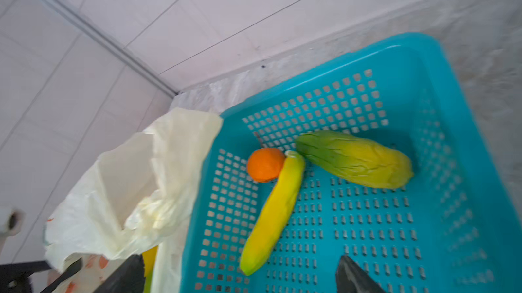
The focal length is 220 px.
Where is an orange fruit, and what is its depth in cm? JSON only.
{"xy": [265, 162], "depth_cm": 30.9}
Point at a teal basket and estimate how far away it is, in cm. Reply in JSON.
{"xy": [433, 237], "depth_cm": 20.2}
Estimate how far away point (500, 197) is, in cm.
11.7
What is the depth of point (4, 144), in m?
0.533
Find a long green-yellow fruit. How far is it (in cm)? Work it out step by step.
Pixel: (276, 211)
Opposite edges: (262, 209), (288, 220)
Span in pixels = √((288 - 262)² + (220 - 209)²) = 28 px
Actual span ≈ 3.6 cm
Depth = focal length · actual span / span in pixels = 220 · 3.6 / 28 = 28.3 cm
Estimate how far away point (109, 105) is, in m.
0.696
